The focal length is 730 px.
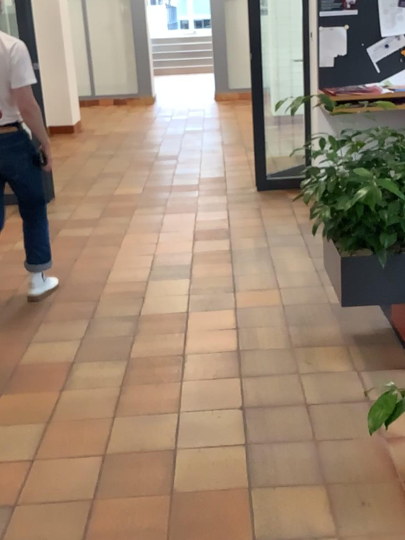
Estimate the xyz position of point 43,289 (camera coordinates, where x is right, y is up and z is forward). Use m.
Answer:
(-0.88, -0.11, 4.13)

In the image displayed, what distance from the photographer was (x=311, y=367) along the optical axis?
3174 millimetres

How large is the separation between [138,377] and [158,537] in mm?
999

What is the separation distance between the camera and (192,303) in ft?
12.9

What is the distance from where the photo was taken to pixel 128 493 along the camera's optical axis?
2458mm

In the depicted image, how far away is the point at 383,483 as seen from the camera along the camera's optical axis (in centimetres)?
240

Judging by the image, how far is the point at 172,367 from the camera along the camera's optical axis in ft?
10.7

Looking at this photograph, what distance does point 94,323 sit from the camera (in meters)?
3.77

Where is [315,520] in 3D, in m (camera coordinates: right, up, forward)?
(0.34, -0.75, 2.27)

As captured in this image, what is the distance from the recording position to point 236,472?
8.25ft

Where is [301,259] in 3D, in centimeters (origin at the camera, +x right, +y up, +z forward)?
(61, 7, 450)

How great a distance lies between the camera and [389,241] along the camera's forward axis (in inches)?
111

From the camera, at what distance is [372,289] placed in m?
2.97

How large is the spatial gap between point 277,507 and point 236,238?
9.04 feet
